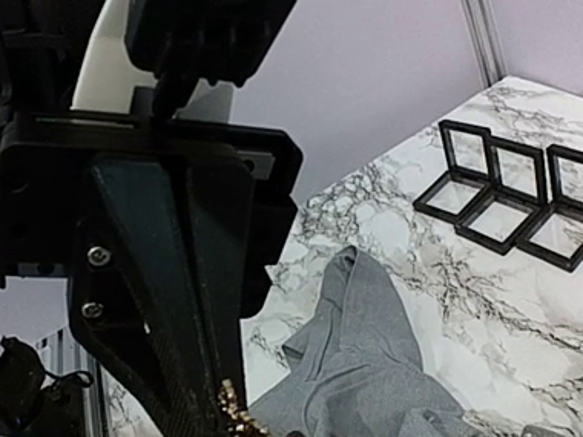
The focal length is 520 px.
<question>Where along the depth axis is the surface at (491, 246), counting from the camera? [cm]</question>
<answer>Somewhere near 49cm.</answer>
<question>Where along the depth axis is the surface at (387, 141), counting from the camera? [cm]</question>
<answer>Somewhere near 76cm.</answer>
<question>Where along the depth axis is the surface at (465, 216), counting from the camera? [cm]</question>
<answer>Somewhere near 54cm.</answer>
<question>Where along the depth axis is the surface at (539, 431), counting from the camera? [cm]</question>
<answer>Somewhere near 28cm.</answer>
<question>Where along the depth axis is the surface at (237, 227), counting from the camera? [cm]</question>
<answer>Somewhere near 14cm.</answer>
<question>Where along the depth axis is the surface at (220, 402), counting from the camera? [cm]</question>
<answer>Somewhere near 10cm.</answer>
